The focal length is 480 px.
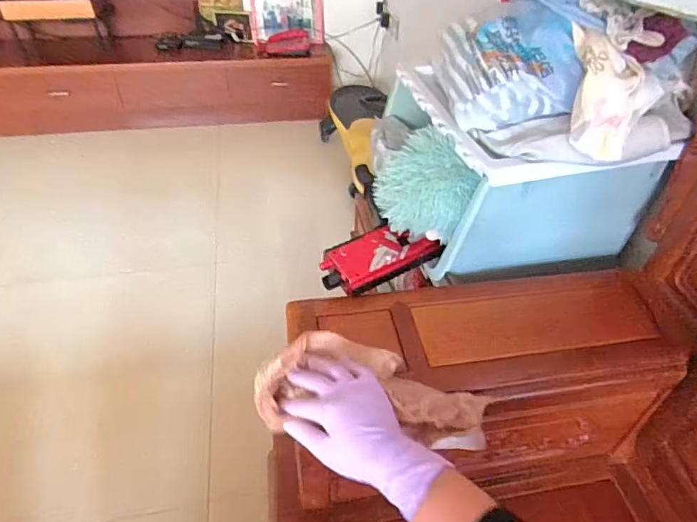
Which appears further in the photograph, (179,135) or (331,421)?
(179,135)

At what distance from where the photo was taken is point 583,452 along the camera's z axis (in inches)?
27.57

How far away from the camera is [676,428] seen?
0.636m

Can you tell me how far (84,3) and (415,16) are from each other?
5.263 feet

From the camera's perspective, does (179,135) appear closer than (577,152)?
No

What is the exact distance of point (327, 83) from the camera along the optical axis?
2282mm

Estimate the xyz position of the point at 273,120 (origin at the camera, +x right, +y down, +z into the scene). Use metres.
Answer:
(-0.377, -0.713, 2.454)

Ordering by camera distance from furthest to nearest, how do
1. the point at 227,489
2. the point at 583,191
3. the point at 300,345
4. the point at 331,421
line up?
the point at 227,489 → the point at 583,191 → the point at 300,345 → the point at 331,421

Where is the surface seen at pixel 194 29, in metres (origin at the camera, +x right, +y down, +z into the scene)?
(-0.793, -1.203, 2.529)

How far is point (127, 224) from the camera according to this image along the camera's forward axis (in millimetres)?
2467

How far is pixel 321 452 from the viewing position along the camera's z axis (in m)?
0.484

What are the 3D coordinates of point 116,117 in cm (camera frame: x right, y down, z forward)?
(-118.7, -73.7, 253.5)

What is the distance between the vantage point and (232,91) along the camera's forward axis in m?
2.393

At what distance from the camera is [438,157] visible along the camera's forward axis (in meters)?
0.653

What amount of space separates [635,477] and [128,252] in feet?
7.182

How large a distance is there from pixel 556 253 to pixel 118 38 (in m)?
2.558

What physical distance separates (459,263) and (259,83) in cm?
198.2

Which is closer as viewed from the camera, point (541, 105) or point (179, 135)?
point (541, 105)

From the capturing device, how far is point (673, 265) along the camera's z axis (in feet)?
2.142

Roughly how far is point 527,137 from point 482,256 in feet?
0.602

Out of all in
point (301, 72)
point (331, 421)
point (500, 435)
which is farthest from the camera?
point (301, 72)

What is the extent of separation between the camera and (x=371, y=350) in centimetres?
56.1

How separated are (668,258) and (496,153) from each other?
0.303 meters
